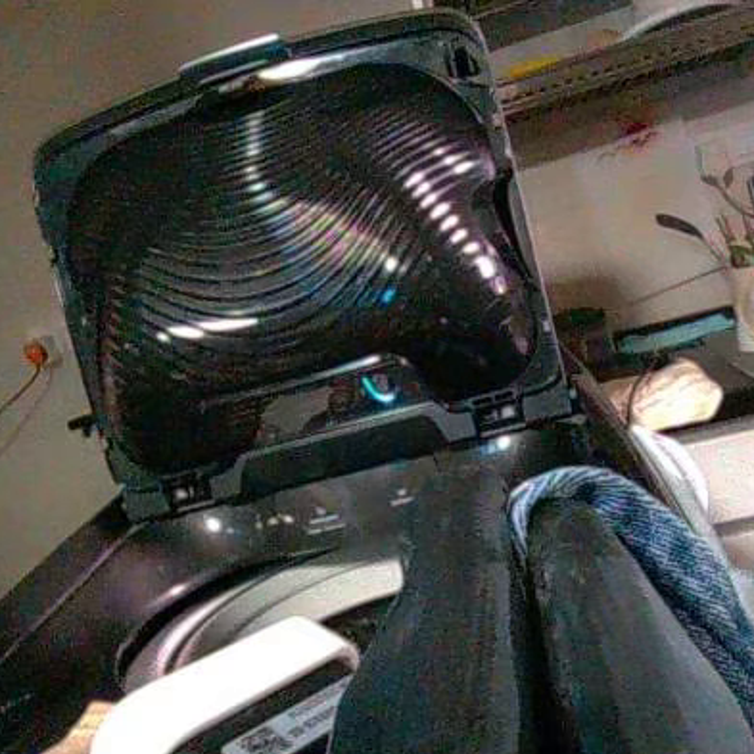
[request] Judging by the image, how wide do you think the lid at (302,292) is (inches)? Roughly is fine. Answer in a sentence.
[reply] The width of the lid at (302,292) is 19 in.
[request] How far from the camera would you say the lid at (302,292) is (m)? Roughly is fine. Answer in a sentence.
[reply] From the viewpoint of this photo, the lid at (302,292) is 0.73 m away.
